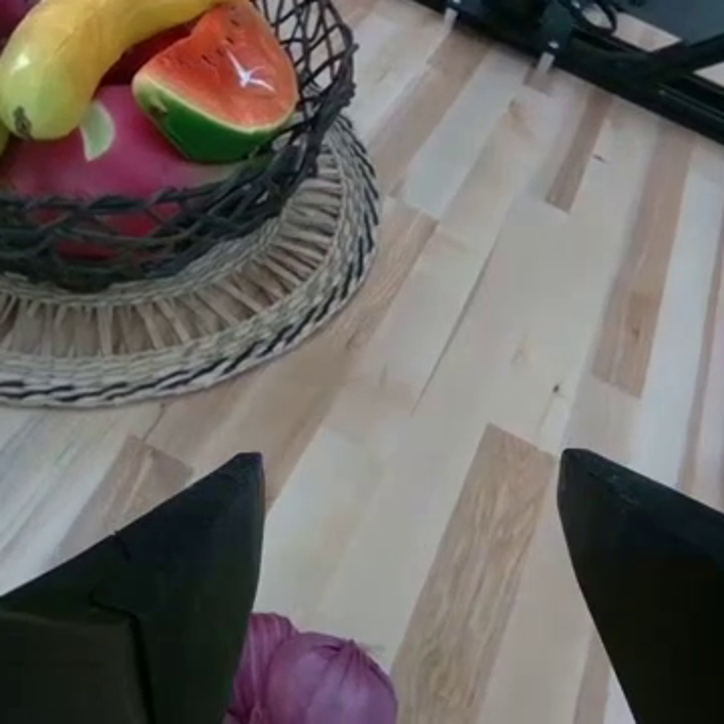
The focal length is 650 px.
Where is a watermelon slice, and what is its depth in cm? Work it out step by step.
Pixel: (214, 89)
Edges: (183, 39), (266, 137)
Size in the image = sqrt((266 - 183)**2 + (137 - 39)**2) = 128 px
Actual size ~ 6.1 cm
Distance = focal length * actual size / size in the image = 650 * 6.1 / 128 = 31.0 cm
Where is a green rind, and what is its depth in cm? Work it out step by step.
Pixel: (214, 141)
Edges: (139, 106), (265, 141)
Size in the image = sqrt((265 - 139)**2 + (141 - 106)**2) = 131 px
Actual size ~ 6.4 cm
Distance = focal length * actual size / size in the image = 650 * 6.4 / 131 = 31.8 cm
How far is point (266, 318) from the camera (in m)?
0.396
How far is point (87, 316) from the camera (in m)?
0.370
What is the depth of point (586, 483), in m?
0.094
